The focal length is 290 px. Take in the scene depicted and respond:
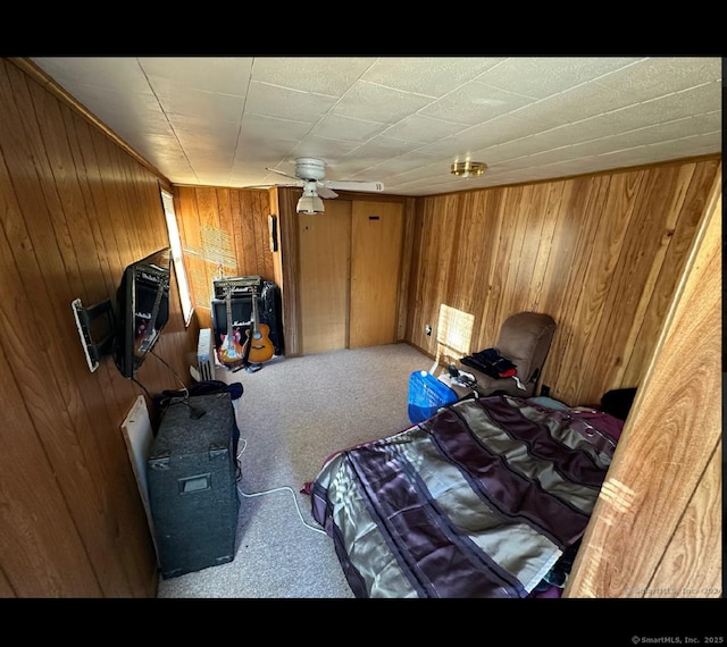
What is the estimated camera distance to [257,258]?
410cm

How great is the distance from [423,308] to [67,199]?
368 cm

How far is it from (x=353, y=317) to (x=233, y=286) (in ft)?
5.42

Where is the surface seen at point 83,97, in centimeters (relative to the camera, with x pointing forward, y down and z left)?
(104, -81, 100)

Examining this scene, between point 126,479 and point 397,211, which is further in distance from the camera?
point 397,211

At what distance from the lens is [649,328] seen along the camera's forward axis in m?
1.96

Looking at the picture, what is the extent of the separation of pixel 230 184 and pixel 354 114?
9.32 feet

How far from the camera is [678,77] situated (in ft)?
2.68

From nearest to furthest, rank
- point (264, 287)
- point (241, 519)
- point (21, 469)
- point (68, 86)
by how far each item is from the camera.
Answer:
point (21, 469), point (68, 86), point (241, 519), point (264, 287)

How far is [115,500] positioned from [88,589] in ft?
1.06

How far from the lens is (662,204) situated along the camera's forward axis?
185 centimetres

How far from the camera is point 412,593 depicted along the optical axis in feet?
3.34

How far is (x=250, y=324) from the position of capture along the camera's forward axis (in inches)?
149

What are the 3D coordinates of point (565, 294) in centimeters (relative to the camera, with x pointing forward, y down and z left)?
(244, -24, -170)

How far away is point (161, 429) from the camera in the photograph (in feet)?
4.86

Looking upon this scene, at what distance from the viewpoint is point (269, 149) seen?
1669mm

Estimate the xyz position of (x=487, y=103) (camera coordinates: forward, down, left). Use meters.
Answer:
(1.02, -0.77, -0.44)

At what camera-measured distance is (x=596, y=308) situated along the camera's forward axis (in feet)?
7.30

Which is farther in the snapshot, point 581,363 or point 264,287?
point 264,287

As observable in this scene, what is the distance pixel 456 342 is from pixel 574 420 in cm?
187

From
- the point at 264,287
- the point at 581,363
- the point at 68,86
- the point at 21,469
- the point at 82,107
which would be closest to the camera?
the point at 21,469

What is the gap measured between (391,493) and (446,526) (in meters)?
0.28

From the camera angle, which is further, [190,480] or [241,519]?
[241,519]
